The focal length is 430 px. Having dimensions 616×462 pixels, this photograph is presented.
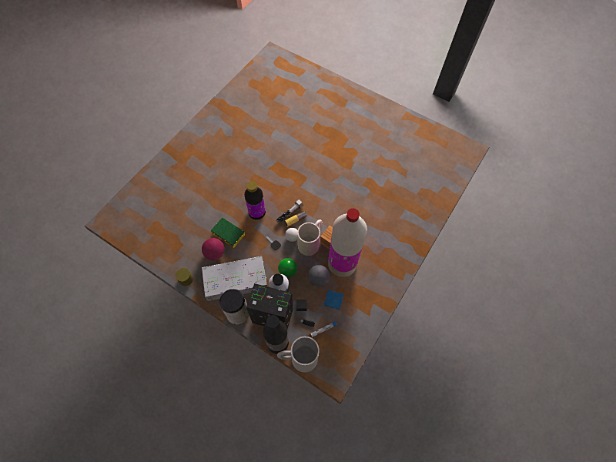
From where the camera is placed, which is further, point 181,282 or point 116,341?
point 116,341

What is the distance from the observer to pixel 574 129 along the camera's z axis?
236.8 cm

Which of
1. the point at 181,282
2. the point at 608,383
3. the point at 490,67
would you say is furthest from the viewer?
the point at 490,67

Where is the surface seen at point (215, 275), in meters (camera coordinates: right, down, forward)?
(-0.267, 0.128, 1.253)

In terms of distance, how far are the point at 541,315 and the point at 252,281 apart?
136.9 centimetres

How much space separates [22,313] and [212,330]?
0.830m

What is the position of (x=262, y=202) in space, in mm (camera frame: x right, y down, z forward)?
(-136, -87, 1316)

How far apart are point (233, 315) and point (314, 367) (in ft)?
0.859

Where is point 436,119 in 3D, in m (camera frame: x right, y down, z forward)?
(0.704, -0.611, 2.387)

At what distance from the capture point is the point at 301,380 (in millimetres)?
1768

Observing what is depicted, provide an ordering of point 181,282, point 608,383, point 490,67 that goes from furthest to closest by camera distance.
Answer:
point 490,67
point 608,383
point 181,282

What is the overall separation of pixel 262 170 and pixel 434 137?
61.9 centimetres

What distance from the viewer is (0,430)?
65.84 inches

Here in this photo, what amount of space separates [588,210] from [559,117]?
59.0 cm

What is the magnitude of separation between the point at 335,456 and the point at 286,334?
833 mm

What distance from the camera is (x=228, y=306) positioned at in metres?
1.127

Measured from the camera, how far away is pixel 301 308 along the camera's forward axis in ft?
4.016

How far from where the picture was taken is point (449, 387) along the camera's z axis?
176.2 centimetres

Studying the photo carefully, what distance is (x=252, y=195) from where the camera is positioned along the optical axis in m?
1.266

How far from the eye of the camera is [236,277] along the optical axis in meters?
1.250

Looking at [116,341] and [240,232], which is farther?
[116,341]

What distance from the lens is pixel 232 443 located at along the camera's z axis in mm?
1662
